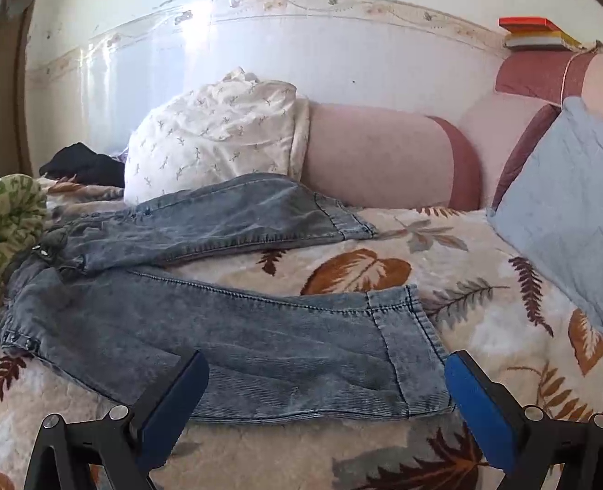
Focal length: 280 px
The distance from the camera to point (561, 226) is 339 mm.
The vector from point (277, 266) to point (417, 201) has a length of 373 mm.
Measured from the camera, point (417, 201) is 578 mm away.
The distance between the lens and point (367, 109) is 623 mm.
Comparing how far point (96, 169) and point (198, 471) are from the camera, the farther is point (96, 169).
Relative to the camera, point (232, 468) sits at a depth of 144 mm.
